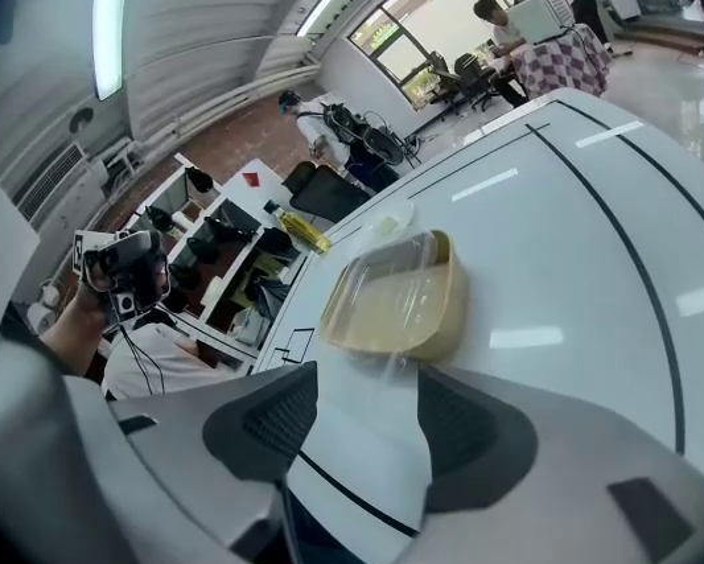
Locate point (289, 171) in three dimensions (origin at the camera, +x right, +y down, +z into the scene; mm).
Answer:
(-963, -1665, 2738)

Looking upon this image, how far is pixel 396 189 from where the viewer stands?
429mm

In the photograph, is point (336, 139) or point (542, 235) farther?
point (336, 139)

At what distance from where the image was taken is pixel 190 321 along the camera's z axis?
127.5 centimetres

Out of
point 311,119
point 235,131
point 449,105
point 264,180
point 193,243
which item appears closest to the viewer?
point 193,243

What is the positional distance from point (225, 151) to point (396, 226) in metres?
3.031

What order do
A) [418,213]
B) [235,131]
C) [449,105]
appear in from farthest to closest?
1. [449,105]
2. [235,131]
3. [418,213]

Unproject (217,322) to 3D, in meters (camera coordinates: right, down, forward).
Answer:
(-1.233, 0.386, 1.665)

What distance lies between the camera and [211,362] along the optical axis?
4.992 feet

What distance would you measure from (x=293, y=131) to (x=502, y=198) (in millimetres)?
3871

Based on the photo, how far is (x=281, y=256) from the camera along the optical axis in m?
2.149

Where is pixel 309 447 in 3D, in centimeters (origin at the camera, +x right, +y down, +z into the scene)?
(-5.8, 21.9, 22.6)

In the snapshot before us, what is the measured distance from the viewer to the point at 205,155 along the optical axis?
1984mm

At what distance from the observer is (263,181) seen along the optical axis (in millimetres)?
1787

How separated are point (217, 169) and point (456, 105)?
437.7 cm

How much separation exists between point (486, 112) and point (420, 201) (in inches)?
129.79

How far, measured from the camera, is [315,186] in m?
1.651

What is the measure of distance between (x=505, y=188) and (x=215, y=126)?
11.491 ft

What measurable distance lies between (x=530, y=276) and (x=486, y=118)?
3.274 meters

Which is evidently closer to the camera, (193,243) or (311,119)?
(193,243)

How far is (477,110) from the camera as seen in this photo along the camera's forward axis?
7.150 ft

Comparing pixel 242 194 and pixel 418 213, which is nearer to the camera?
pixel 418 213

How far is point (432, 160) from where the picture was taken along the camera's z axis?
0.367 m
